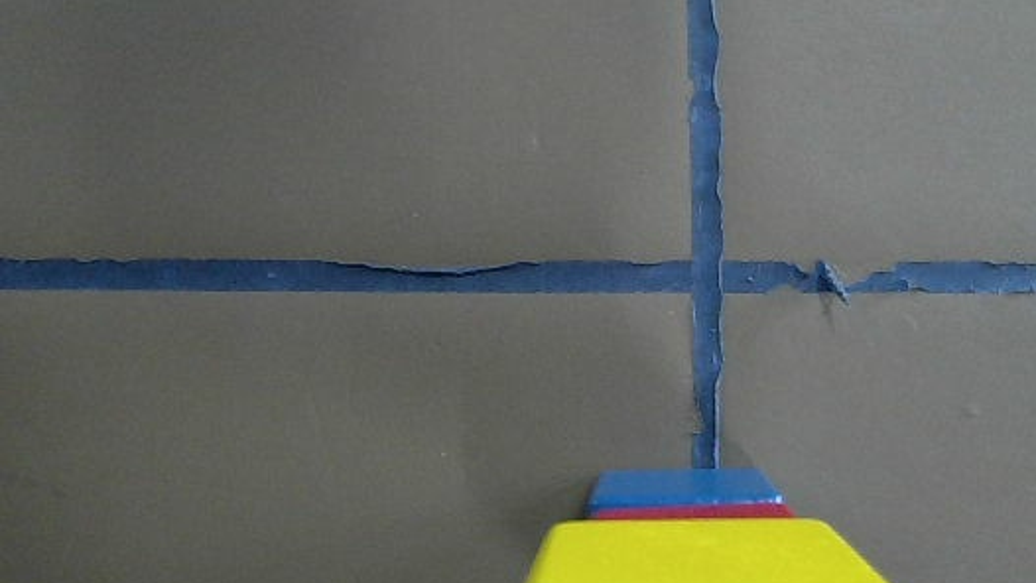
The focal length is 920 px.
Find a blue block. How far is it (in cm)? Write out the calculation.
Pixel: (702, 485)
Edge pixels: (592, 493), (771, 482)
Apparent span = sqrt((771 - 592)**2 + (493 - 482)**2) = 179 px
True span ~ 4.9 cm
Distance from the camera = focal length * true span / apparent span = 920 * 4.9 / 179 = 25.2 cm
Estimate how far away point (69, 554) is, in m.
0.28
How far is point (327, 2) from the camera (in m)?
0.29
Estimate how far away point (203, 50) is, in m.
0.29
